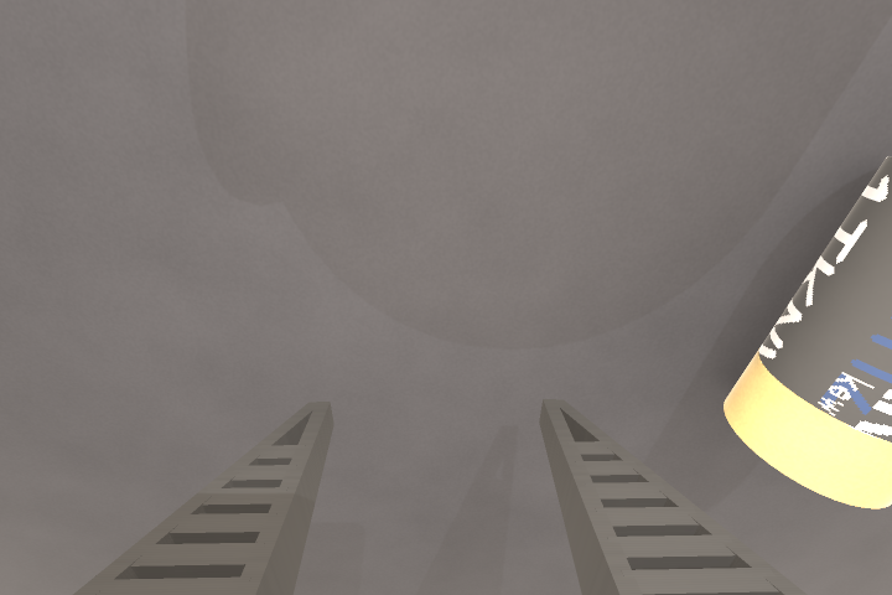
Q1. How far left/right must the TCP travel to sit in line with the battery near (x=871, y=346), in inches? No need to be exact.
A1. Right 3 in.

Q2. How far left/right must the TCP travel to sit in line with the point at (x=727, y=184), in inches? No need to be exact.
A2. Right 2 in.

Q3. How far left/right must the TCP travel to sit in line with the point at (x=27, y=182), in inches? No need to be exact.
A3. Left 3 in.

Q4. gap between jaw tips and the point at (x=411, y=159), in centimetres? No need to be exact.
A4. About 6 cm.

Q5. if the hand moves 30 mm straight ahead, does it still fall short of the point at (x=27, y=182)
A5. No.

